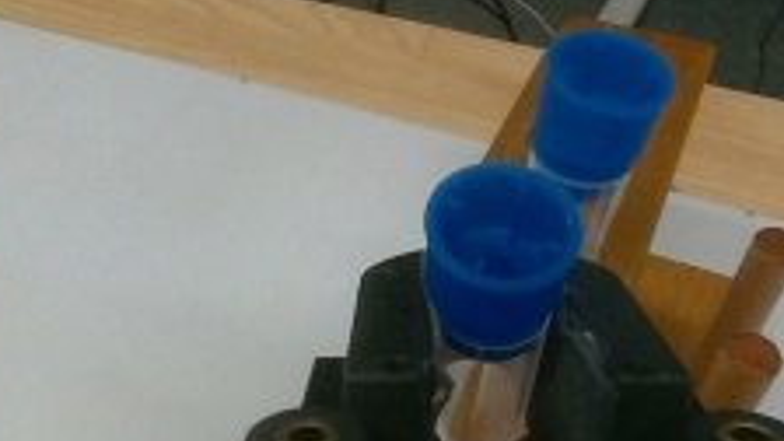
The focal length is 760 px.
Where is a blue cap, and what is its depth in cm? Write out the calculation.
Location: (505, 236)
Endpoints: (428, 262), (572, 262)
Size in the image = 572 - 428 = 144 px
Physical size ≈ 1.3 cm
Depth = focal length · physical size / size in the image = 760 · 1.3 / 144 = 6.9 cm
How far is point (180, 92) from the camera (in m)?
0.310
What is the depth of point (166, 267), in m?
0.247
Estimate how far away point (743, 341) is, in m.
0.132
